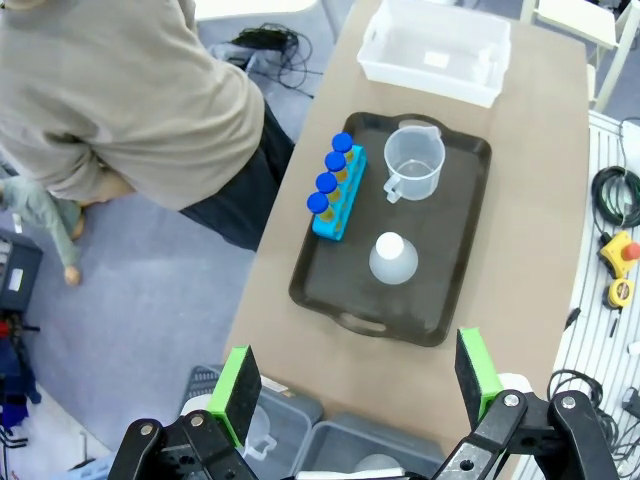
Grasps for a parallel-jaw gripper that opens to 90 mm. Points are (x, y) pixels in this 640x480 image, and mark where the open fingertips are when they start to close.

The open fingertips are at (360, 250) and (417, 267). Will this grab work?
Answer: Yes

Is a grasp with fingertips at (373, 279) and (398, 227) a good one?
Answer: Yes

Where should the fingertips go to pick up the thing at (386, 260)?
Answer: [[379, 283], [403, 228]]

